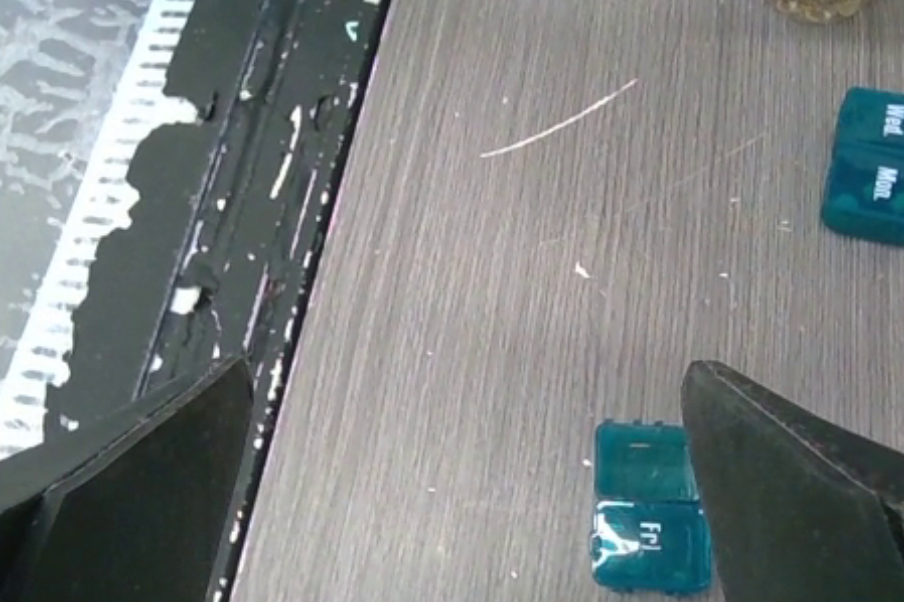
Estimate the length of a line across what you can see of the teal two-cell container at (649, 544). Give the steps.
Real size ≈ 5.6 cm
Edge pixels: (650, 589), (656, 424)
Size in pixels = √((656 - 650)² + (589 - 424)²) = 165 px
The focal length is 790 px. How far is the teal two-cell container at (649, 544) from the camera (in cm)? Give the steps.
Distance from the camera = focal length × real size / size in pixels = 790 × 5.6 / 165 = 26.8 cm
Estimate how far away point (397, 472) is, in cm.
31.3
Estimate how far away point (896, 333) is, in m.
0.304
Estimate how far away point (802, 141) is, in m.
0.338
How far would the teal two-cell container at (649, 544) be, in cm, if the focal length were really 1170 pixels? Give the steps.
Distance from the camera = focal length × real size / size in pixels = 1170 × 5.6 / 165 = 39.7 cm
